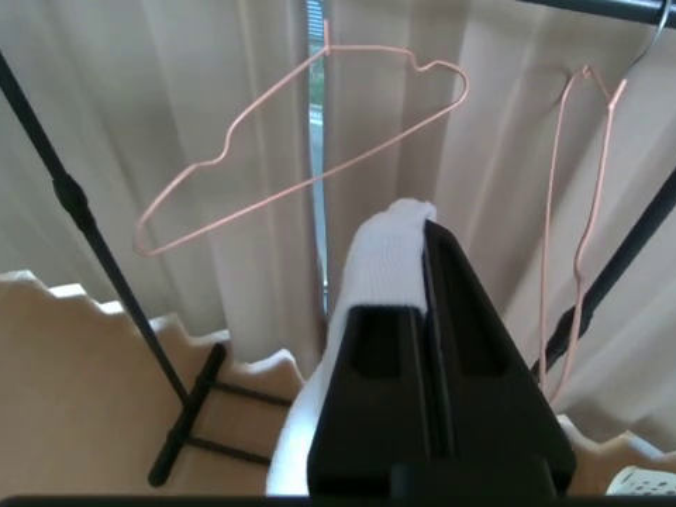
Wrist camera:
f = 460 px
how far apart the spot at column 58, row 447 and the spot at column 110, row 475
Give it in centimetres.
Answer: I get 16.8cm.
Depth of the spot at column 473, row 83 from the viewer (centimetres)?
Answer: Approximately 57.9cm.
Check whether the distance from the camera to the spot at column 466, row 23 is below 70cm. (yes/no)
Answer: Yes
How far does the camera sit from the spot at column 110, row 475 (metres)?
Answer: 1.215m.
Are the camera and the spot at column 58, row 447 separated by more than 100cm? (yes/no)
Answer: Yes
